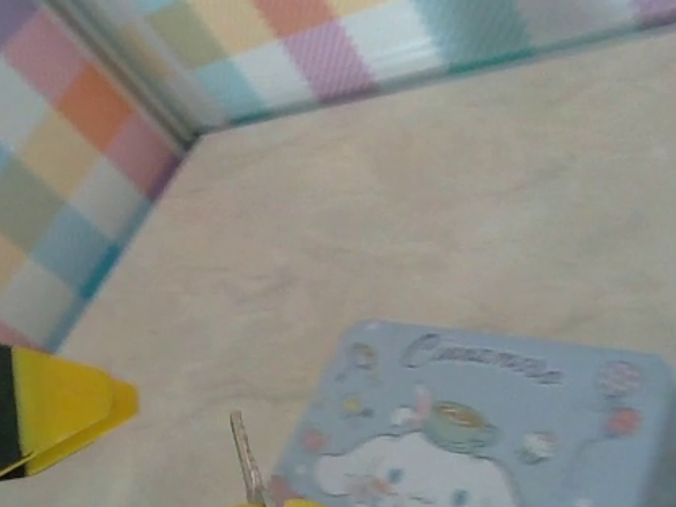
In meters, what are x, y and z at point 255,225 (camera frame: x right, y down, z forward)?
(-0.087, -0.028, 0.660)

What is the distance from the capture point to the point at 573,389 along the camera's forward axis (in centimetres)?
28.3

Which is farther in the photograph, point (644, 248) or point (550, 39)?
point (550, 39)

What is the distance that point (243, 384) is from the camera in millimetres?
511

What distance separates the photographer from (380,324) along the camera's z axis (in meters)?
0.368

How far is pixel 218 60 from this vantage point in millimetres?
804

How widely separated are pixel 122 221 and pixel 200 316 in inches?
13.13

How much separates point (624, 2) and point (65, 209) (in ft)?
2.148

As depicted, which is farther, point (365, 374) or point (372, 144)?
point (372, 144)

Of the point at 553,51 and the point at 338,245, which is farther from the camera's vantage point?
the point at 553,51

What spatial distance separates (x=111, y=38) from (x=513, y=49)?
0.516 m

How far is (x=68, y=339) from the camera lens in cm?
72.4

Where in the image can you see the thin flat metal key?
(252, 468)

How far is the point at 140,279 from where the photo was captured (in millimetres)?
719

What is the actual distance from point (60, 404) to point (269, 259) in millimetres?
411

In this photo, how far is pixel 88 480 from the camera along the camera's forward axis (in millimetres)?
536

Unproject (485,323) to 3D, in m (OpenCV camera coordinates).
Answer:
(0.095, 0.046, 0.427)

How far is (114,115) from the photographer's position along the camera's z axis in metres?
0.868
